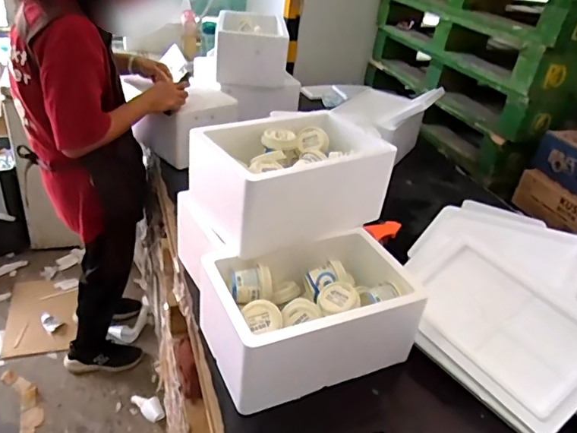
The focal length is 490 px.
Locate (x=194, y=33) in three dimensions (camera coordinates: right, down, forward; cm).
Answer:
(-43.1, -84.2, 222.6)

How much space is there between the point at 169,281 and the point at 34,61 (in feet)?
1.93

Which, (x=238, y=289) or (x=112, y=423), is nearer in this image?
(x=238, y=289)

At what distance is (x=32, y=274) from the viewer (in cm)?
205.6

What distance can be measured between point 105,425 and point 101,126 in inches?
38.96

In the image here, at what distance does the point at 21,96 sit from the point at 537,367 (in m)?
1.21

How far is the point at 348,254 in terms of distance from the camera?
0.93 metres

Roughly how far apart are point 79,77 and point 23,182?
1123 mm

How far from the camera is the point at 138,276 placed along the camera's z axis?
2125 mm

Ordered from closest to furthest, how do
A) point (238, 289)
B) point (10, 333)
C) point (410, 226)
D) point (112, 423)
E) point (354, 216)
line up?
point (238, 289) → point (354, 216) → point (410, 226) → point (112, 423) → point (10, 333)

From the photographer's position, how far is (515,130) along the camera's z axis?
157.6cm

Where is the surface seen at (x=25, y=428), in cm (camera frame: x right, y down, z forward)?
(-82.9, 66.6, 151.4)

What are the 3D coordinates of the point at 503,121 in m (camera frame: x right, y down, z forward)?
(0.694, -0.308, 1.588)

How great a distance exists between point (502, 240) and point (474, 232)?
0.06m

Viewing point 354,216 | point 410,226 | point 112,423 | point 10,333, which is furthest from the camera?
point 10,333

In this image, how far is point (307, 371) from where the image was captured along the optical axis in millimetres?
823

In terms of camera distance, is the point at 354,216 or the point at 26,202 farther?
the point at 26,202

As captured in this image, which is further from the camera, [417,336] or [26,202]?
[26,202]

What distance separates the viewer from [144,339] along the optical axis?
192.5 centimetres

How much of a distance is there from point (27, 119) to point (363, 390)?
1.00 meters

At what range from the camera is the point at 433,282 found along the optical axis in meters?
0.91

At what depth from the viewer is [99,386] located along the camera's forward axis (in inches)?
65.67

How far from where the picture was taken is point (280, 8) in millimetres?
2077
